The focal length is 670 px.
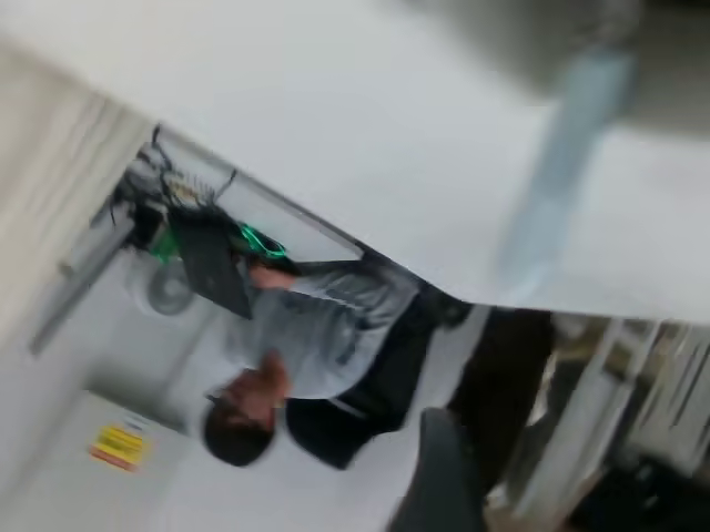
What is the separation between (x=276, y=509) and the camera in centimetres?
336.4

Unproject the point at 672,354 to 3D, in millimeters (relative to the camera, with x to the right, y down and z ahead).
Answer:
(625, 158, 1320)

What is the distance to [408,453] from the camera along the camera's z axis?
3490 millimetres

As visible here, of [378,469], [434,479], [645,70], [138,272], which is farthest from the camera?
[378,469]

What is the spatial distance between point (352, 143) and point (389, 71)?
13.1 centimetres

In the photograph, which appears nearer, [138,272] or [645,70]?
[645,70]

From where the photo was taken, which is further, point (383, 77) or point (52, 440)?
point (52, 440)

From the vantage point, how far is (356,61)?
1.226 feet

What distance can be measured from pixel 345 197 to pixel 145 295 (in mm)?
2569

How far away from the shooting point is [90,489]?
318.8 cm

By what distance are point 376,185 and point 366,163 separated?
43 mm

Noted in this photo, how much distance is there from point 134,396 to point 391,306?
5.995 feet

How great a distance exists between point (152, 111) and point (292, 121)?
0.229 metres

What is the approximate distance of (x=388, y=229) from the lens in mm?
675

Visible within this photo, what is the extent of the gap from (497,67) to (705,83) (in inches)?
3.56

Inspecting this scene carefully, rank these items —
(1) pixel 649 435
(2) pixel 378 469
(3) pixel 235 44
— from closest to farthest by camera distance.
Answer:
(3) pixel 235 44 → (1) pixel 649 435 → (2) pixel 378 469

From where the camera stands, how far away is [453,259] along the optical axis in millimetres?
668

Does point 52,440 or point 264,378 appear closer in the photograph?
point 264,378

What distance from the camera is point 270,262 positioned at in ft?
5.728

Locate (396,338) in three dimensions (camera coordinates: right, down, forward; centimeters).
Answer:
(15.7, 22.3, 227.2)

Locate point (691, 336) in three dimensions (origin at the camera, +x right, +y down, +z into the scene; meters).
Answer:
(0.649, 0.122, 1.295)

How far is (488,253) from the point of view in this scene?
59.2 centimetres

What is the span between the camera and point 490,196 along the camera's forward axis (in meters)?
0.469
